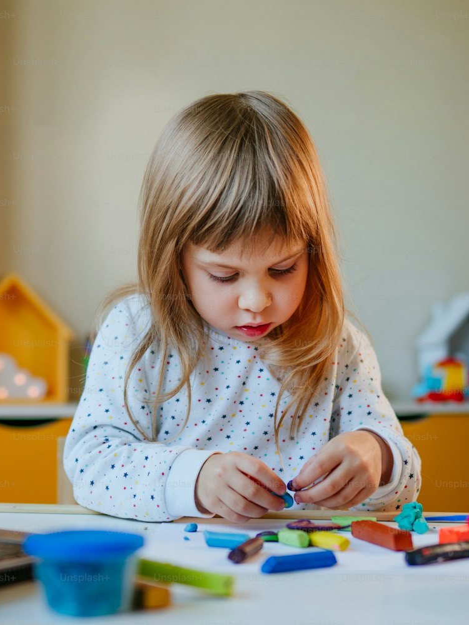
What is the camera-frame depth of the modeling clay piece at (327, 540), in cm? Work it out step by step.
Opposite edges: (309, 536), (349, 545)
Real span across the view ≈ 3.6 cm
Apparent span = √((349 − 309)² + (545 − 536)²) = 41 px
Focal length ≈ 730 px
Distance from the camera = focal length × real span / apparent span = 730 × 3.6 / 41 = 64.1 cm
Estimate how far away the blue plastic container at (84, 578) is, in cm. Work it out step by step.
Opposite edges: (23, 543), (144, 543)
Real span across the view ≈ 7.3 cm
Apparent span = 144 − 23 = 121 px
Distance from the camera = focal length × real span / apparent span = 730 × 7.3 / 121 = 44.0 cm
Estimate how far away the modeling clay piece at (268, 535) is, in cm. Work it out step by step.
Opposite edges: (255, 536), (278, 536)
Real span across the view ≈ 2.0 cm
Apparent span = 278 − 255 = 23 px
Distance from the camera = focal length × real span / apparent span = 730 × 2.0 / 23 = 63.5 cm
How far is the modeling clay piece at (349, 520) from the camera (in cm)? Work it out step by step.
Opposite edges: (331, 520), (376, 520)
Real span across the view ≈ 4.6 cm
Apparent span = 376 − 331 = 45 px
Distance from the camera = focal length × real span / apparent span = 730 × 4.6 / 45 = 74.6 cm
